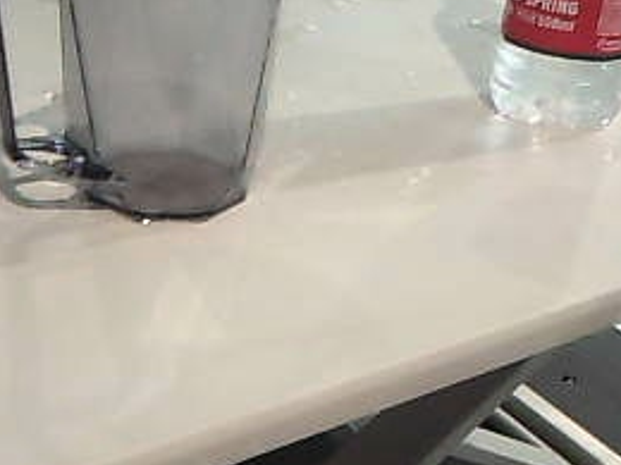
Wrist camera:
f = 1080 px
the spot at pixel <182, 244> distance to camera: 374 mm
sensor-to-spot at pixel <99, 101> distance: 369 mm
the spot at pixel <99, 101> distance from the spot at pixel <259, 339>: 105 mm
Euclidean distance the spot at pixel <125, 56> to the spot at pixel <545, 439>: 562 mm
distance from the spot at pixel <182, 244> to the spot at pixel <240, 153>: 42 mm
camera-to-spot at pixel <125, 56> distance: 356 mm
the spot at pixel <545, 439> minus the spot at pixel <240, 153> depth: 425 mm
